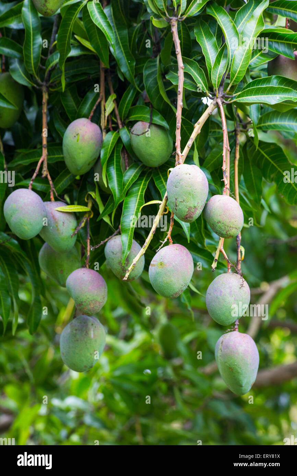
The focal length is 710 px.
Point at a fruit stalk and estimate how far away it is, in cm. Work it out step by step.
Position in the image: (164, 200)
Edges: (126, 280), (214, 100)
Apparent size = sqrt((214 - 126)^2 + (280 - 100)^2) = 200 px
Actual size ≈ 31.2 cm
Distance = focal length * actual size / apparent size = 710 * 31.2 / 200 = 110.8 cm
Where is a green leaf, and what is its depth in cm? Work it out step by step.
Position in the image: (132, 211)
Edges: (122, 262), (142, 172)
Apparent size = sqrt((142 - 122)^2 + (262 - 172)^2) = 92 px
Actual size ≈ 17.0 cm
Distance = focal length * actual size / apparent size = 710 * 17.0 / 92 = 131.2 cm
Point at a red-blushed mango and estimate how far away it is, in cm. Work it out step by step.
Position in the image: (237, 361)
Edges: (233, 330), (242, 395)
Apparent size = sqrt((242 - 233)^2 + (395 - 330)^2) = 66 px
Actual size ≈ 11.0 cm
Distance = focal length * actual size / apparent size = 710 * 11.0 / 66 = 118.3 cm
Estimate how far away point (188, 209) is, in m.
1.068
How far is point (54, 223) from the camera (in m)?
1.361
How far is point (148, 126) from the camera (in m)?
1.350
